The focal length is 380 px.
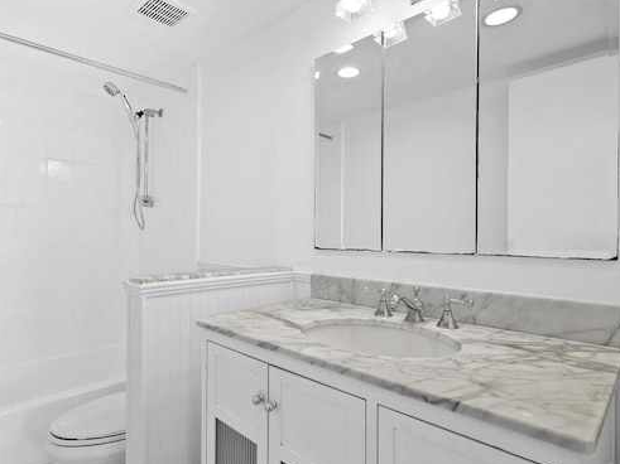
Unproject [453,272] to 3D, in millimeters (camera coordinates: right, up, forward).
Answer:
(479, -140, 1328)

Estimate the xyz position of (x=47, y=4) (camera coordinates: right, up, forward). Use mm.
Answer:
(-1197, 1035, 1687)

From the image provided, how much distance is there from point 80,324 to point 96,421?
114 centimetres

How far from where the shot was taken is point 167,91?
8.33ft

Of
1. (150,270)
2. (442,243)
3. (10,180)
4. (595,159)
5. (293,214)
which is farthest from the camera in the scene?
(150,270)

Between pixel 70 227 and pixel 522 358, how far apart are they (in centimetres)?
266

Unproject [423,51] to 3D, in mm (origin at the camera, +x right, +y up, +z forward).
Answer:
(396, 640, 1417)

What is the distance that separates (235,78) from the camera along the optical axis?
2108 millimetres

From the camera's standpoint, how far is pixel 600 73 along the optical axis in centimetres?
109

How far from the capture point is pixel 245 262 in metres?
2.02

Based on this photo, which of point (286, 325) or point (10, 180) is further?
point (10, 180)

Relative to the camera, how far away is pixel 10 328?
2.20 metres

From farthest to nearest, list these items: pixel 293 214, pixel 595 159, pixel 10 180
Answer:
pixel 10 180 → pixel 293 214 → pixel 595 159

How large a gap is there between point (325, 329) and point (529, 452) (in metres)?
0.75

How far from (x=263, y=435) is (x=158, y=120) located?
7.50 feet

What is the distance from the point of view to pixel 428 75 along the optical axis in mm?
1405

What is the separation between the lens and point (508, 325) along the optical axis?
46.6 inches

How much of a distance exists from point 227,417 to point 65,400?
134 centimetres

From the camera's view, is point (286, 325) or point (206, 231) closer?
point (286, 325)

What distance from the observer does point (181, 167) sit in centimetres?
243

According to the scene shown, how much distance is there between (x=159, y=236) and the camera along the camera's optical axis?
2.61 metres

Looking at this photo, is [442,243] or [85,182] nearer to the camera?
[442,243]

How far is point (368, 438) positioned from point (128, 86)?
2.75 metres
